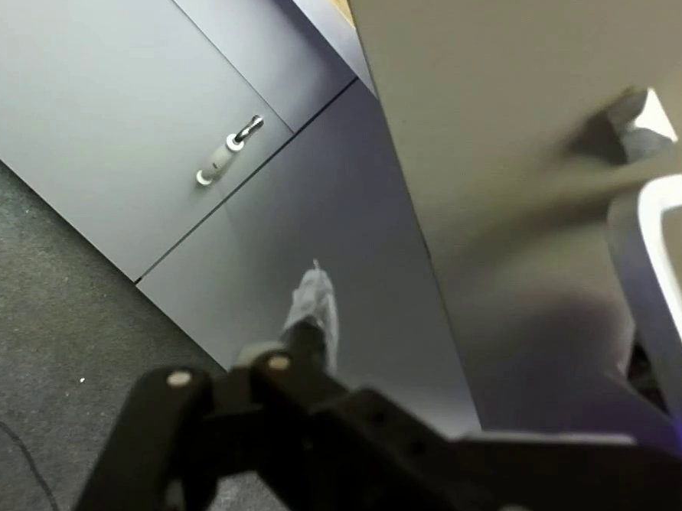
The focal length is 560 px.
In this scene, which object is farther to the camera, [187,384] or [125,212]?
[125,212]

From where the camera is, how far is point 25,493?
92.8cm

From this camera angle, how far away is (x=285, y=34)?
485 millimetres

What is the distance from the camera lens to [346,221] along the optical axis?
1.961ft

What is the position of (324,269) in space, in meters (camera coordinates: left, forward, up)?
(0.020, 0.673, -0.017)

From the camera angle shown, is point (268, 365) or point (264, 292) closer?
point (268, 365)

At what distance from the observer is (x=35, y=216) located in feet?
3.397

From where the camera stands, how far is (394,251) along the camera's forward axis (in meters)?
0.587

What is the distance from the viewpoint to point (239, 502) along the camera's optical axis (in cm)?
108.9

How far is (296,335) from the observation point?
12.9cm

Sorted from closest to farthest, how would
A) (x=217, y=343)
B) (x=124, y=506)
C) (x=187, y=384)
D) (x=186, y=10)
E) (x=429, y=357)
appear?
(x=124, y=506)
(x=187, y=384)
(x=186, y=10)
(x=429, y=357)
(x=217, y=343)

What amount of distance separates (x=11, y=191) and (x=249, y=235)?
576 millimetres

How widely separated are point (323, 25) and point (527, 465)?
416 millimetres

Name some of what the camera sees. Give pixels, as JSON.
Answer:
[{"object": "handle", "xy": [662, 314]}]

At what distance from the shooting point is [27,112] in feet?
2.585

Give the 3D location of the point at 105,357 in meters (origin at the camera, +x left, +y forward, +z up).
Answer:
(0.423, 1.029, -0.184)

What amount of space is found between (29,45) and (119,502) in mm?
761

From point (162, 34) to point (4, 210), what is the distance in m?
0.630
